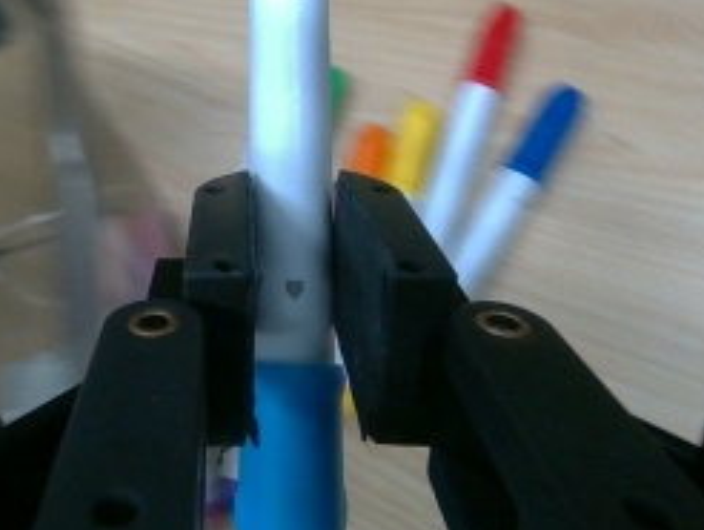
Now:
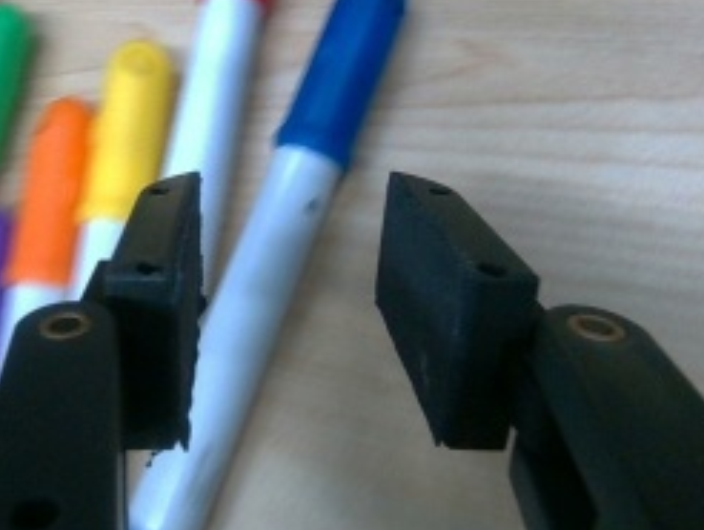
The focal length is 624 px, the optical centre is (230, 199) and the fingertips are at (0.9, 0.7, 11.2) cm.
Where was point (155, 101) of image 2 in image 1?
[430, 135]
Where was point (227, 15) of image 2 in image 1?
[476, 97]
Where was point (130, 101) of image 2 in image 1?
[418, 132]
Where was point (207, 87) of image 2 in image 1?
[460, 134]
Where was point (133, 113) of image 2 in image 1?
[418, 139]
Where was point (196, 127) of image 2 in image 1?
[451, 154]
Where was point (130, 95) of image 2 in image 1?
[418, 129]
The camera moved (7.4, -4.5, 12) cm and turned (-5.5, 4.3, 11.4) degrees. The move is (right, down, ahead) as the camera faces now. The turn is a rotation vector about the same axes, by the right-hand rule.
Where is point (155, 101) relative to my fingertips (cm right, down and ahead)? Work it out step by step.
In image 1: (430, 135)
Lens distortion: small
Corrected for the turn = (430, 135) rotated by (5.5, -4.3, -11.4) degrees = (360, 42)
Disparity in x = 360 - 155 = 205 px
Pixels from centre = 360 - 230 = 130 px
Depth = (focal length * move right - pixels from centre * move ahead) / disparity = (624 * 7.4 - 130 * 12) / 205 = (4617.6 - 1560) / 205 = 3057.6 / 205 = 14.9 cm
Right of the camera = (x - centre x) * depth / focal length = (155 - 230) * 14.9 / 624 = -1.8 cm
Down from the camera = (y - centre y) * depth / focal length = (101 - 199) * 14.9 / 624 = -2.3 cm
From the fingertips = (right, down, depth) - fingertips = (-1.8, -2.3, 14.9) - (0.9, 0.7, 11.2) = (-2.7, -3.0, 3.7) cm
Would the fingertips close on that exact spot? no
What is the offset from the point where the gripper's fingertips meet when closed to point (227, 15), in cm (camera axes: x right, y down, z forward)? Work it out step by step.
In image 1: (476, 97)
Lens distortion: small
Corrected for the turn = (476, 97) rotated by (5.5, -4.3, -11.4) degrees = (398, -4)
Disparity in x = 398 - 227 = 171 px
Pixels from centre = 398 - 230 = 168 px
Depth = (focal length * move right - pixels from centre * move ahead) / disparity = (624 * 7.4 - 168 * 12) / 171 = (4617.6 - 2016) / 171 = 2601.6 / 171 = 15.2 cm
Right of the camera = (x - centre x) * depth / focal length = (227 - 230) * 15.2 / 624 = -0.1 cm
Down from the camera = (y - centre y) * depth / focal length = (15 - 199) * 15.2 / 624 = -4.5 cm
From the fingertips = (right, down, depth) - fingertips = (-0.1, -4.5, 15.2) - (0.9, 0.7, 11.2) = (-1.0, -5.2, 4.0) cm
Would the fingertips close on that exact spot? no
